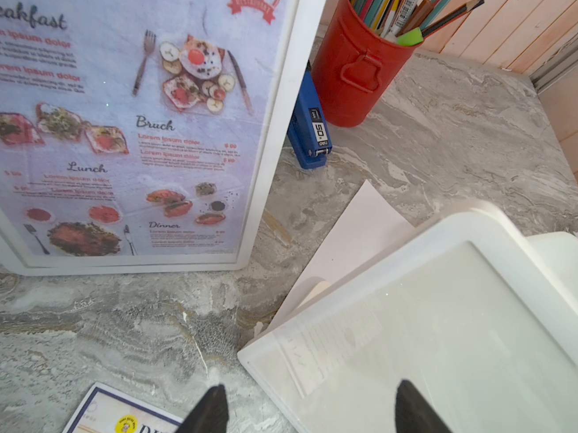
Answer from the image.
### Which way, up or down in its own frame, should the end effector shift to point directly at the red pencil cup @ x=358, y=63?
up

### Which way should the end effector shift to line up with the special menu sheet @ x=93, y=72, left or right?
left

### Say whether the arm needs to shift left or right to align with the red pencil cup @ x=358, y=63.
right

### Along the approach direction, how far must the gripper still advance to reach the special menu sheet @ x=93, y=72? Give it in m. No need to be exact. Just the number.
0.07

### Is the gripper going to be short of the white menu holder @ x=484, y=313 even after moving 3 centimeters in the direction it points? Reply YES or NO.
NO

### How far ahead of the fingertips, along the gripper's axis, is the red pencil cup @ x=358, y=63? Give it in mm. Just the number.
264

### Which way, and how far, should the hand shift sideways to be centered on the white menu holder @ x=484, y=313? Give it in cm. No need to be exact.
right: 6

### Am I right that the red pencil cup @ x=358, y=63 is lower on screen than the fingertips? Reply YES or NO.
NO

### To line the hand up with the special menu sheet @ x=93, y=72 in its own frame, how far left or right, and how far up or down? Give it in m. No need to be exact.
left: 0.09, up: 0.09

